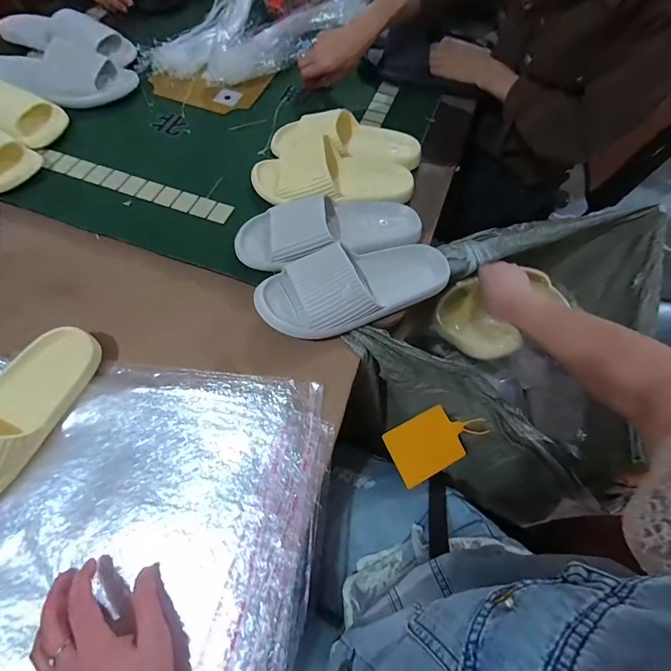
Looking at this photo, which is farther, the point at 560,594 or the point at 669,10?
the point at 669,10

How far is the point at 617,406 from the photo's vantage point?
0.403 metres

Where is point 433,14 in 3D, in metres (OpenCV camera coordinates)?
(0.177, -0.580, 0.685)

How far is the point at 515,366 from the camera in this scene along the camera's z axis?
2.368 ft

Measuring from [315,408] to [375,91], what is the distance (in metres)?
0.643

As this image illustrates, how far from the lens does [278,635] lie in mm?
361

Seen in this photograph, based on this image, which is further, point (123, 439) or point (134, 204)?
point (134, 204)

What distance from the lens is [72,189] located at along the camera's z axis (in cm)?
58.3

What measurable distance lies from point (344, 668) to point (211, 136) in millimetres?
753

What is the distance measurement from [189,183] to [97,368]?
0.328m

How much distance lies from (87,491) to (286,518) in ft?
0.699

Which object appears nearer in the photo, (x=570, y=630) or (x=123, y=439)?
(x=570, y=630)

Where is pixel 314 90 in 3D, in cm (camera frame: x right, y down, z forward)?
(-4.1, -47.7, 73.8)

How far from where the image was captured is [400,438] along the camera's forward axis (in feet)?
1.862

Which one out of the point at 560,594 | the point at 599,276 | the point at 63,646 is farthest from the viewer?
the point at 599,276

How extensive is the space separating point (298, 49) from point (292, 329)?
65.4 centimetres

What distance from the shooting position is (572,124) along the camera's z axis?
696 mm

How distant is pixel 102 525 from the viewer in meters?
0.391

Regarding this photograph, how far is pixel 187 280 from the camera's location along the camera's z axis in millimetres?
548

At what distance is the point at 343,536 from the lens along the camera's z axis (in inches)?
20.06

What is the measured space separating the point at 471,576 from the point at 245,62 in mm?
873

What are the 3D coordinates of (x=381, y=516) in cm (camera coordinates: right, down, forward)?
(6.3, 24.8, 52.0)

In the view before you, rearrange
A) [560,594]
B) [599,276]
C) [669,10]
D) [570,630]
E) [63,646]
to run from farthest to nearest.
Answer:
[599,276]
[669,10]
[63,646]
[560,594]
[570,630]
